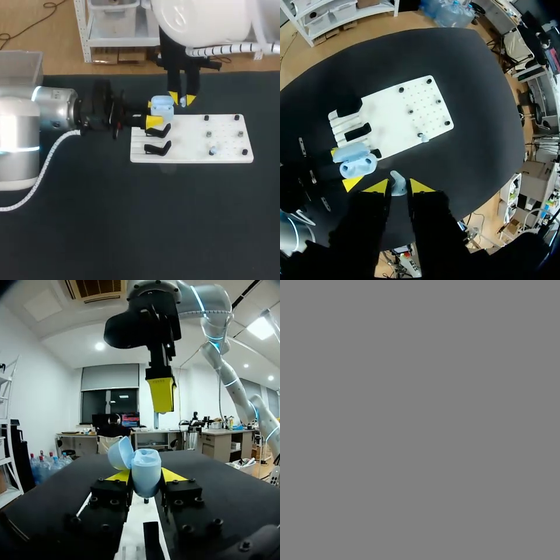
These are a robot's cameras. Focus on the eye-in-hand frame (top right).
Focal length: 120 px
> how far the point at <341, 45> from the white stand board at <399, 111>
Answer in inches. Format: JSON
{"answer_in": 53.3}
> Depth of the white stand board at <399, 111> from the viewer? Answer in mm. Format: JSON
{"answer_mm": 288}
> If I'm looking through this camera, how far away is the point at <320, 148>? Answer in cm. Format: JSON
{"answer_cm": 24.3}
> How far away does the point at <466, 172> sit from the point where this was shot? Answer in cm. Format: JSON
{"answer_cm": 35.1}
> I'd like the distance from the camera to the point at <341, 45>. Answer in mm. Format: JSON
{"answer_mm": 834}
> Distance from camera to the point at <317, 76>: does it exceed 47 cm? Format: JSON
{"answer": false}
